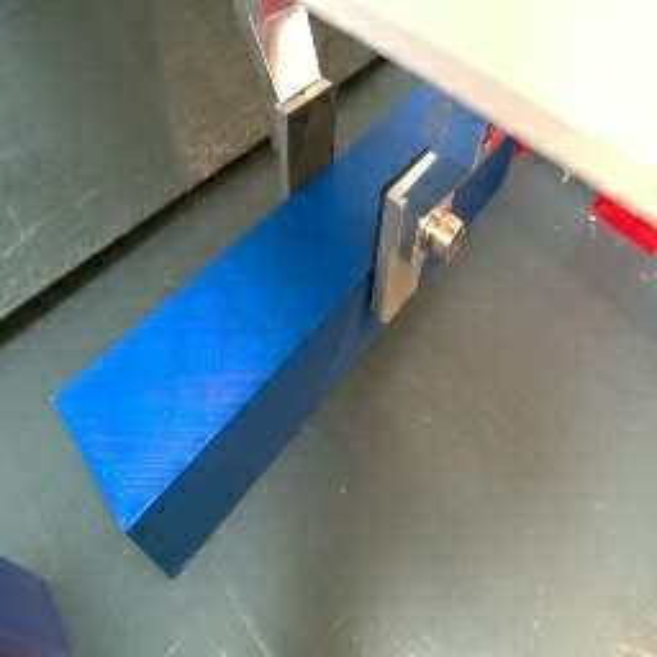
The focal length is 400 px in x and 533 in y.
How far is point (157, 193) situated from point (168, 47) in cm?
4.9

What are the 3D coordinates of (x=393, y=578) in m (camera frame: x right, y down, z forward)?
(0.022, 0.056, 0.120)

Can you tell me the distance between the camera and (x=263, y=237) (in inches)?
5.91

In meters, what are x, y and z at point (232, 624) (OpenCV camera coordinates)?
(-0.025, 0.063, 0.114)

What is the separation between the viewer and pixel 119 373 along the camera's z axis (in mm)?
121

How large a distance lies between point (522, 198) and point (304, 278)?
4.94 inches

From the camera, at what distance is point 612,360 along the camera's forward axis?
0.156 meters

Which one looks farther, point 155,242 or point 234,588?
point 155,242

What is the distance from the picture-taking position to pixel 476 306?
0.549ft

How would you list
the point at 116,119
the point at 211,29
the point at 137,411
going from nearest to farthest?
the point at 137,411 < the point at 116,119 < the point at 211,29

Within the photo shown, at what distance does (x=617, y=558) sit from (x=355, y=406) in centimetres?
8.8

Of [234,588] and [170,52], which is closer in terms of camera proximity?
[234,588]

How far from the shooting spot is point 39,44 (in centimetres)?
15.3

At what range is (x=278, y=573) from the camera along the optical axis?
0.120 meters

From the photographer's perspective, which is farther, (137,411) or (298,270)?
(298,270)

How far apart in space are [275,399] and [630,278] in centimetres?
16.1

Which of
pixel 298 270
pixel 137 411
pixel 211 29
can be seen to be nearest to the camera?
pixel 137 411

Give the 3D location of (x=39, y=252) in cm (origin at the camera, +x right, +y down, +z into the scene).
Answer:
(-11.0, -2.3, 15.6)

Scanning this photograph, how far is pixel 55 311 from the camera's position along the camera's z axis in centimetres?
16.4

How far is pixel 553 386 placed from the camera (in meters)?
0.150

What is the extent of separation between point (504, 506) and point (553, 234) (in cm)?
10.8

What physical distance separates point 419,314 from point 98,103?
0.147m

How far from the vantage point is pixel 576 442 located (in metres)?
0.140
